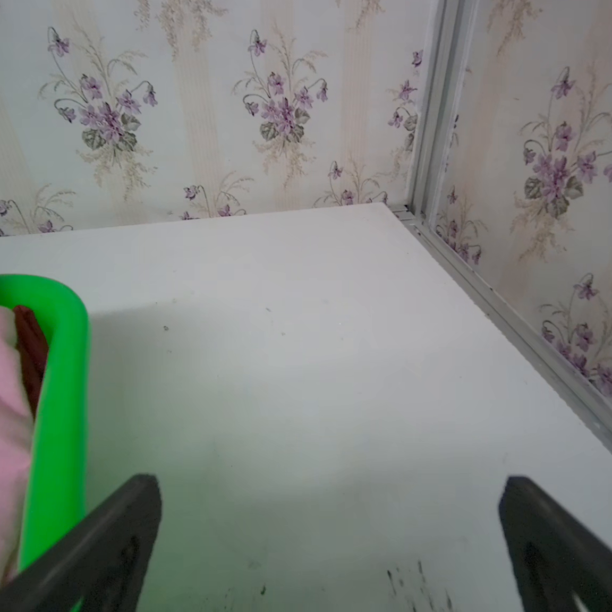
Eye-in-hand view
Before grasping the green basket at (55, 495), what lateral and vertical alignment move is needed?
9 cm left / 2 cm down.

